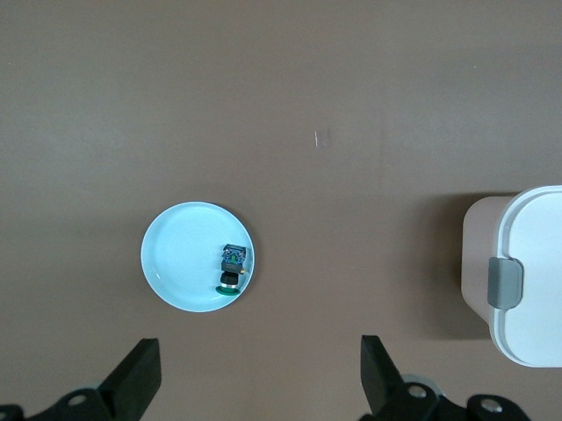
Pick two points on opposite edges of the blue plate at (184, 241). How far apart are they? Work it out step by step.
True size ≈ 18.1 cm
Edge pixels: (159, 295), (236, 218)
Size in the image = √((236 − 159)² + (295 − 218)²) = 109 px
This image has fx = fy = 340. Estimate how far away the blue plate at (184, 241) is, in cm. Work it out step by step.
Depth = focal length × true size ÷ size in the image = 340 × 18.1 ÷ 109 = 56.5 cm
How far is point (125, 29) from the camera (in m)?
0.52
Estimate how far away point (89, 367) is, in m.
0.59
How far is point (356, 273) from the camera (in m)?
0.57
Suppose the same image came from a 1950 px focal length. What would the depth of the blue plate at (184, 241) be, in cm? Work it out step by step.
Depth = focal length × true size ÷ size in the image = 1950 × 18.1 ÷ 109 = 323.8 cm
